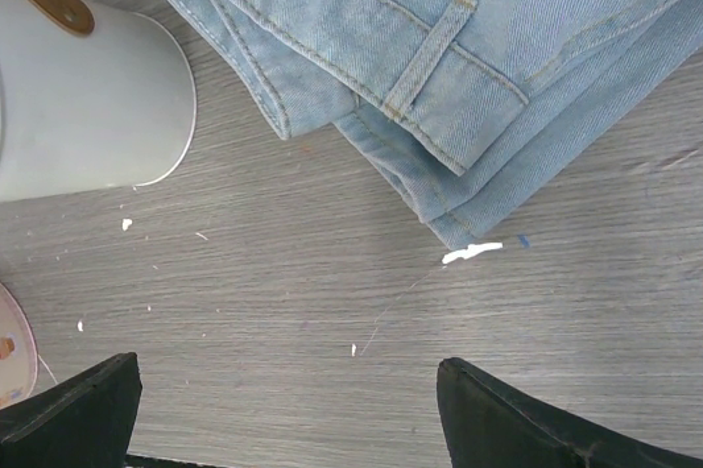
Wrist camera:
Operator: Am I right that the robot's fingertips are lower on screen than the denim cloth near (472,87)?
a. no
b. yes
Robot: b. yes
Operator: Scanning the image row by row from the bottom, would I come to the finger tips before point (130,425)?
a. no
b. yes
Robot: a. no
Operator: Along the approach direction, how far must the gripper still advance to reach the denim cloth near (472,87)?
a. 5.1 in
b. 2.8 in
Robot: a. 5.1 in
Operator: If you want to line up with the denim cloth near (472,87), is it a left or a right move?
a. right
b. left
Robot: a. right
